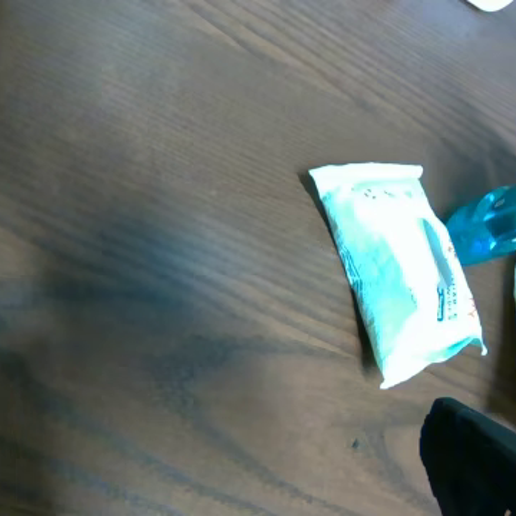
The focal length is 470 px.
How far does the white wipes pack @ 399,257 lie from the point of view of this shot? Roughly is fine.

about 0.24 metres

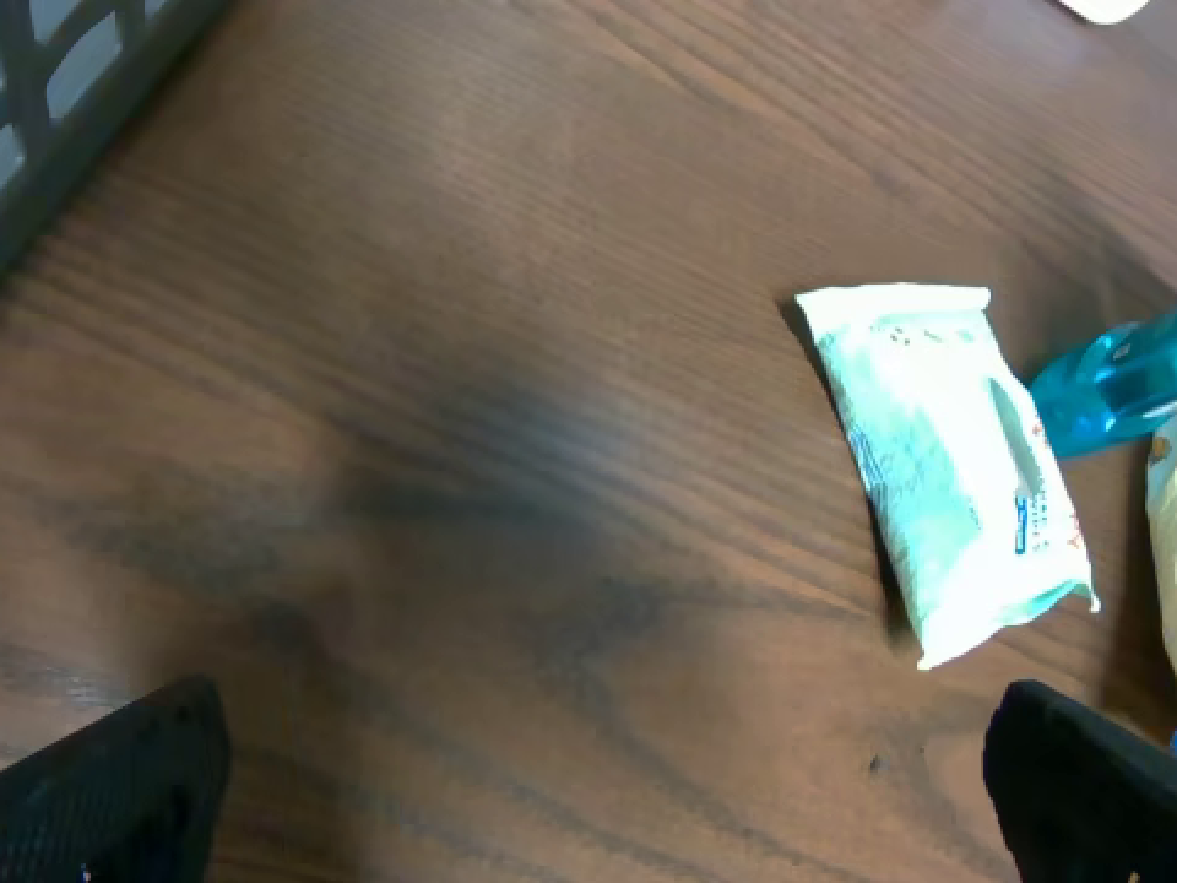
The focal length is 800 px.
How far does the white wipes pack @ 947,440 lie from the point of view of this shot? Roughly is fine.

about 0.24 metres

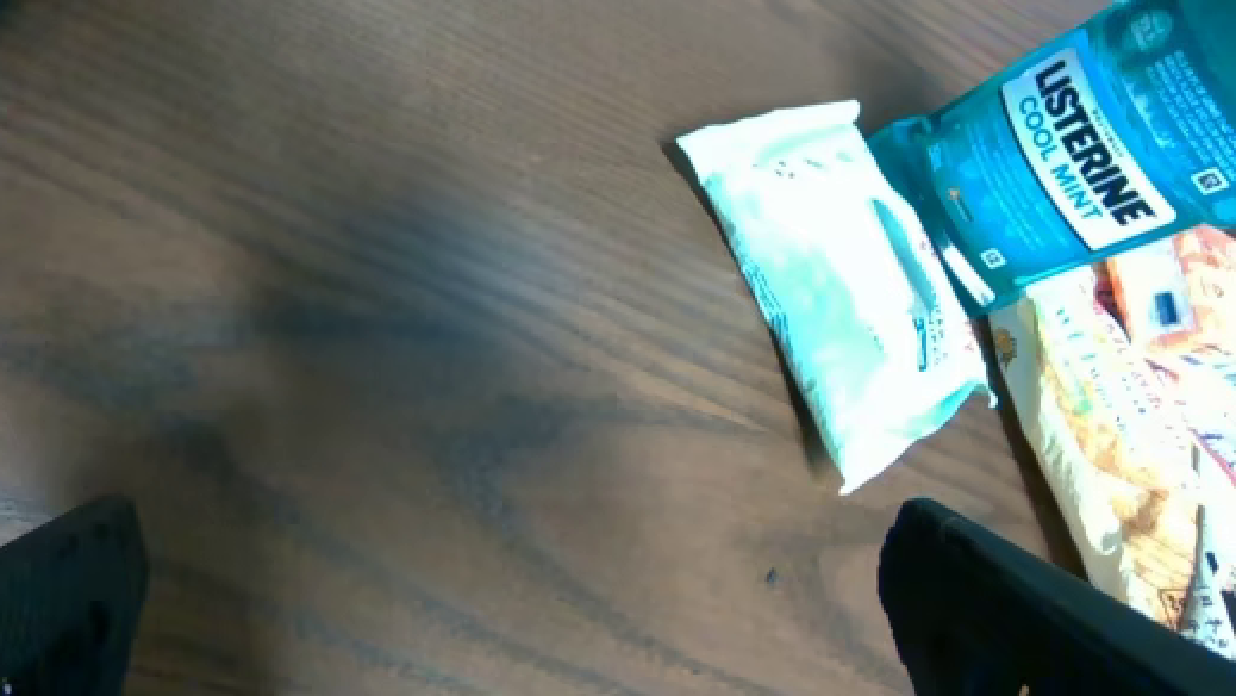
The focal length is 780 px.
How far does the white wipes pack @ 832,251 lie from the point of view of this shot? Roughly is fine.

about 0.24 metres

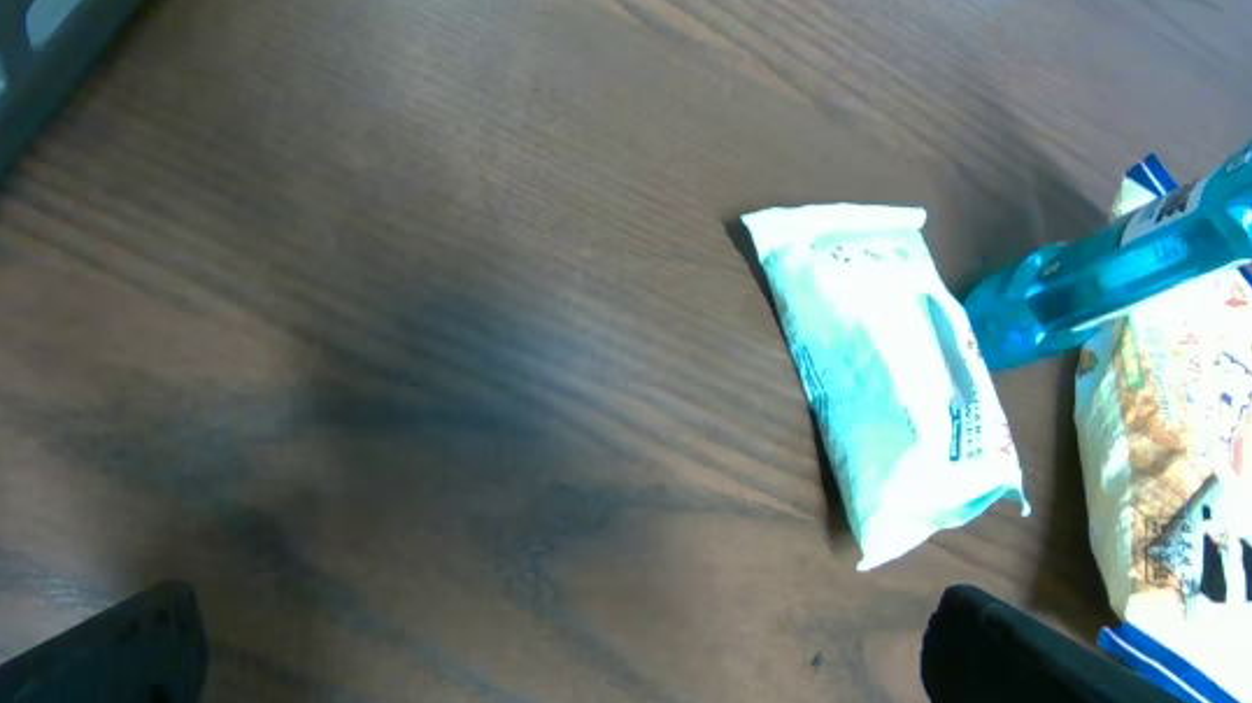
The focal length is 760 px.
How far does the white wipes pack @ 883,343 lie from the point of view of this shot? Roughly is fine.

about 0.24 metres

